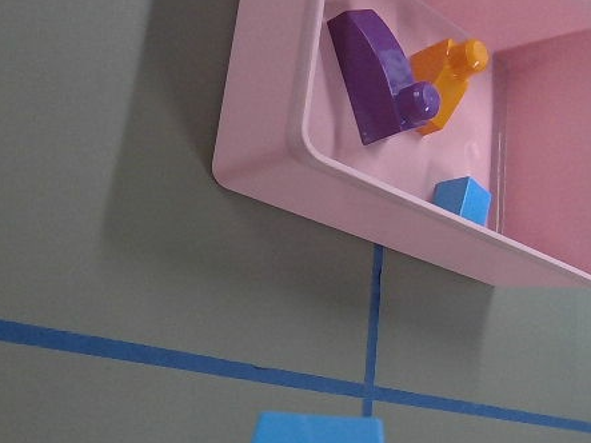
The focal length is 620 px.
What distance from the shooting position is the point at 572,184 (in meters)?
0.531

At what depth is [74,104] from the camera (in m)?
0.335

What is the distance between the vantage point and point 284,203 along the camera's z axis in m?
0.394

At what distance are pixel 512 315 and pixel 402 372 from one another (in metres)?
0.154

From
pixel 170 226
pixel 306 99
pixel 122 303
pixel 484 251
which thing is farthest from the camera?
pixel 484 251

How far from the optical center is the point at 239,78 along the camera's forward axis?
377mm

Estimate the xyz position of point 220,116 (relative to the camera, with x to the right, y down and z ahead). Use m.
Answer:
(-0.046, -0.065, 0.385)

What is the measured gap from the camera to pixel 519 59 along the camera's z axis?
1.979ft

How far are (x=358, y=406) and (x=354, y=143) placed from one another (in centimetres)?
19.0

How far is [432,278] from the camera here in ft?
1.638

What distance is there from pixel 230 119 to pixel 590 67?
13.86 inches

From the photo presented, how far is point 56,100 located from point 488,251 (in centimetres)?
28.9

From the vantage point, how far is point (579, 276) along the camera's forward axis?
0.451 metres

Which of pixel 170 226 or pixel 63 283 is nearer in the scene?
pixel 63 283

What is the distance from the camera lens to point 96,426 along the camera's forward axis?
0.315 m

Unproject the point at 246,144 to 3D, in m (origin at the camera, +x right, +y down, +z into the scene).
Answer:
(-0.028, -0.043, 0.346)

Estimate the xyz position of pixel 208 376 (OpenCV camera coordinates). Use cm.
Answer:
(-5.1, 9.1, 35.9)

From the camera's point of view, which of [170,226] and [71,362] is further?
[170,226]

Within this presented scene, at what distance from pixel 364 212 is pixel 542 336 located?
0.299 meters

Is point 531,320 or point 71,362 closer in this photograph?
point 71,362

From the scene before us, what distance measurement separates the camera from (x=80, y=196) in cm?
32.9

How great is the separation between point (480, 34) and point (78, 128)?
0.394m

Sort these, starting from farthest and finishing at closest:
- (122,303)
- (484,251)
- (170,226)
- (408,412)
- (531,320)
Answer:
1. (531,320)
2. (408,412)
3. (484,251)
4. (170,226)
5. (122,303)
